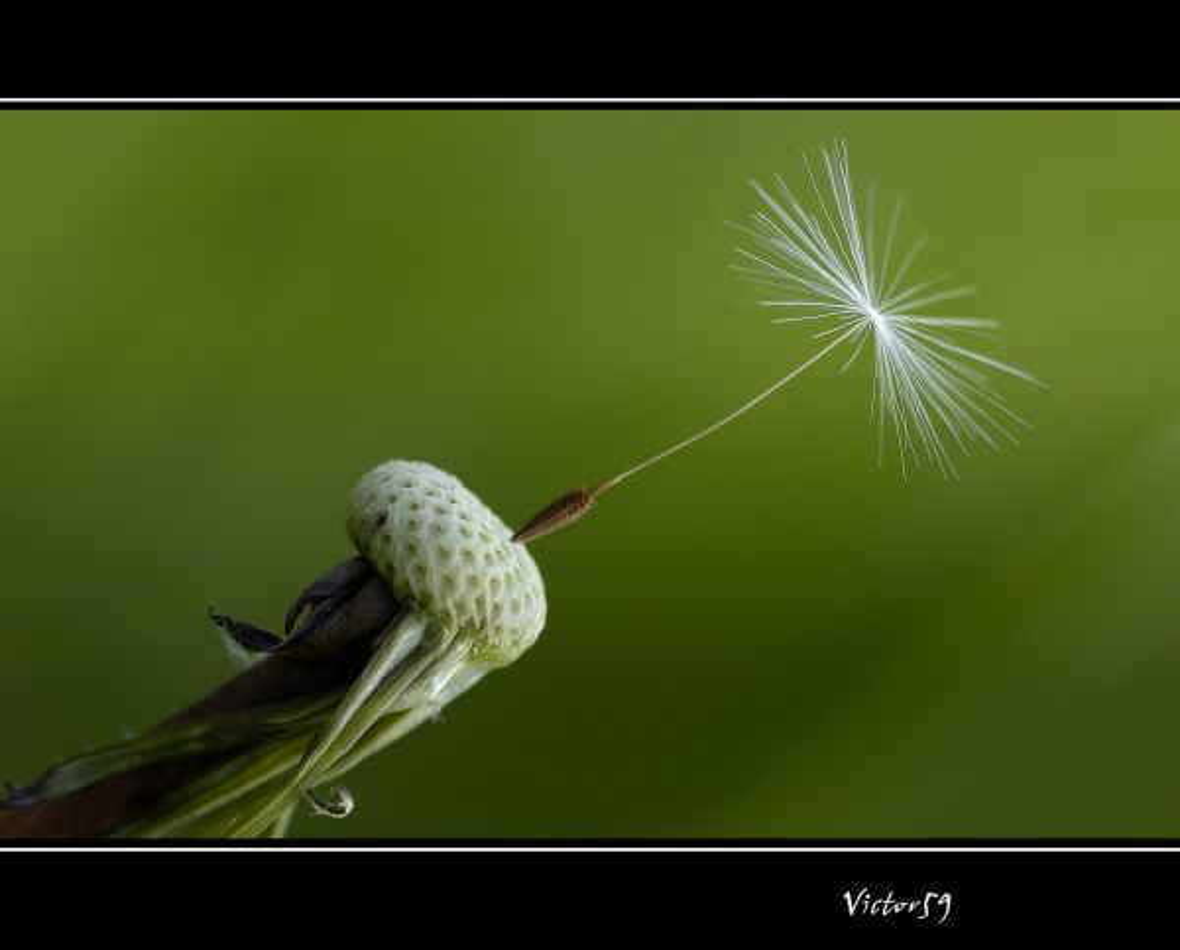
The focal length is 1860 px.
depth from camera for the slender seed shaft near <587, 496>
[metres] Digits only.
0.058

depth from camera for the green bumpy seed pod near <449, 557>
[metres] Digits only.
0.058

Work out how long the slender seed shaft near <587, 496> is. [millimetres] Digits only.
12

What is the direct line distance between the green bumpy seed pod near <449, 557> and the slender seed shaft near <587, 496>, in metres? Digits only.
0.005

